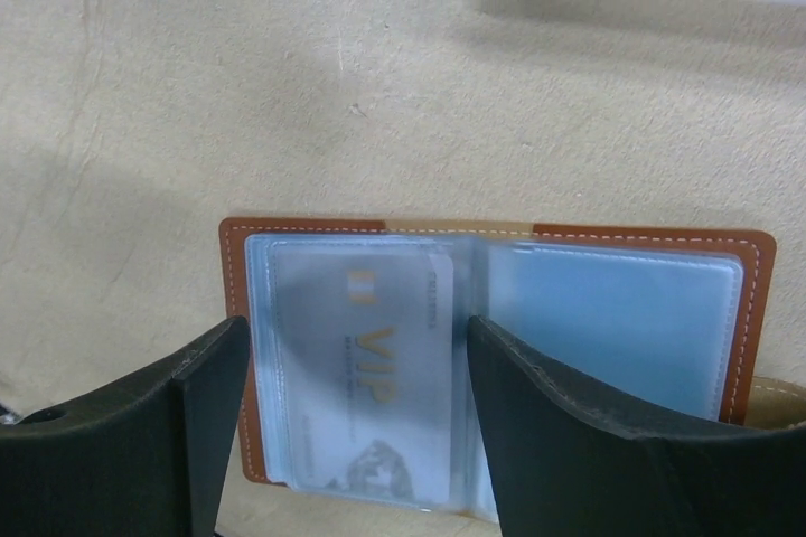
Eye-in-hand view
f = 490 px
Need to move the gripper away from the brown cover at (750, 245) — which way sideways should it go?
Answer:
left
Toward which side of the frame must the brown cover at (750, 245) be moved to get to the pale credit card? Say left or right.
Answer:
left
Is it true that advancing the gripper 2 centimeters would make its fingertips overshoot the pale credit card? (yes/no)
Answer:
Yes.
